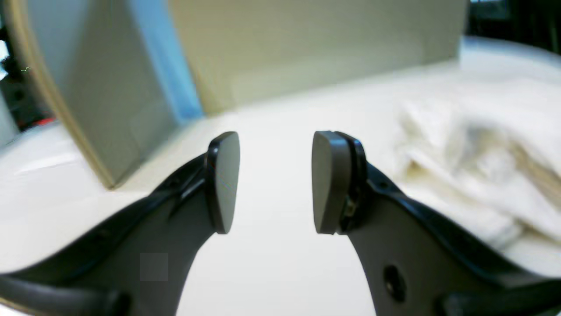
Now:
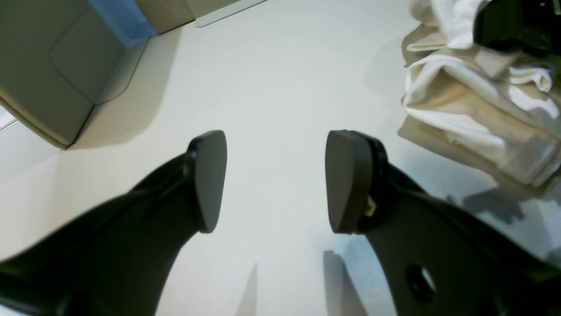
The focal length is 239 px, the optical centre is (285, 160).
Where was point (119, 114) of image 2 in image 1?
[161, 169]
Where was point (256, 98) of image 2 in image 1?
[274, 164]
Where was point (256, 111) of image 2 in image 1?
[272, 173]
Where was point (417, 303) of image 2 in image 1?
on the gripper
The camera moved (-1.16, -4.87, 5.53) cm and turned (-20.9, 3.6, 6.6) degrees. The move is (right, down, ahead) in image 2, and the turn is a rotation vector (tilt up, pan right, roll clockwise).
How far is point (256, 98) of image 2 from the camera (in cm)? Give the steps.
Match in image 1: (274, 164)
Lens distortion: small
Corrected for the turn = (274, 164) rotated by (20.9, -3.6, -6.6) degrees = (253, 76)
Parallax in y = 76 - 98 = -22 px
Pixels from centre = 76 - 160 = -84 px
Depth = (focal length * move down - pixels from centre * move ahead) / parallax = (239 * (-4.87) - (-84) * 5.53) / (-22) = (-1163.93 - (-464.52)) / (-22) = -699.41 / (-22) = 31.8 cm
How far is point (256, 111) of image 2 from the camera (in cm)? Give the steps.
Match in image 1: (272, 173)
Lens distortion: small
Corrected for the turn = (272, 173) rotated by (20.9, -3.6, -6.6) degrees = (252, 86)
Parallax in y = 86 - 111 = -25 px
Pixels from centre = 86 - 160 = -74 px
Depth = (focal length * move down - pixels from centre * move ahead) / parallax = (239 * (-4.87) - (-74) * 5.53) / (-25) = (-1163.93 - (-409.22)) / (-25) = -754.71 / (-25) = 30.2 cm
